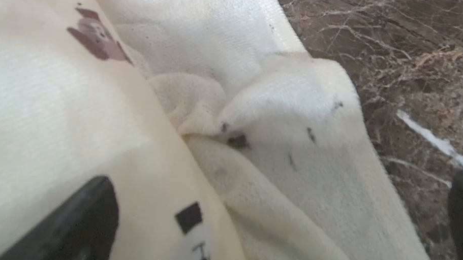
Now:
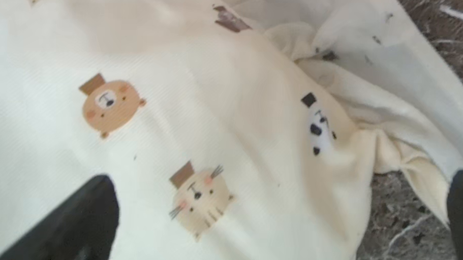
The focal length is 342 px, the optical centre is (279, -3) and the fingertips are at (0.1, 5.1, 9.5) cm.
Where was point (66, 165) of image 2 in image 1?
out of view
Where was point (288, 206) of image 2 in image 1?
out of view
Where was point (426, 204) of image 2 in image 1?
out of view
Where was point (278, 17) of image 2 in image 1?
[180, 61]
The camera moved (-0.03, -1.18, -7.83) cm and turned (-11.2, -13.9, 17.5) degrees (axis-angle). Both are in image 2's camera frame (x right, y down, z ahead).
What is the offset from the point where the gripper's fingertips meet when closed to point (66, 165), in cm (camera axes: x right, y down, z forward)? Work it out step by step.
In image 1: out of view, so can't triangulate
Depth by eye ~ 16.3 cm
Right of the camera ~ -10.2 cm
Down from the camera ~ 7.5 cm
Offset = (right, down, depth) - fingertips = (-10.2, 7.5, 16.3) - (0.1, 5.1, 9.5) = (-10.3, 2.4, 6.8) cm
Would the fingertips close on that exact spot? no
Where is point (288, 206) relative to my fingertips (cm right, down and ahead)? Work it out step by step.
In image 1: out of view, so can't triangulate
Depth by eye ~ 17.1 cm
Right of the camera ~ 0.5 cm
Down from the camera ~ 9.8 cm
Offset = (right, down, depth) - fingertips = (0.5, 9.8, 17.1) - (0.1, 5.1, 9.5) = (0.4, 4.7, 7.6) cm
Would the fingertips close on that exact spot? no
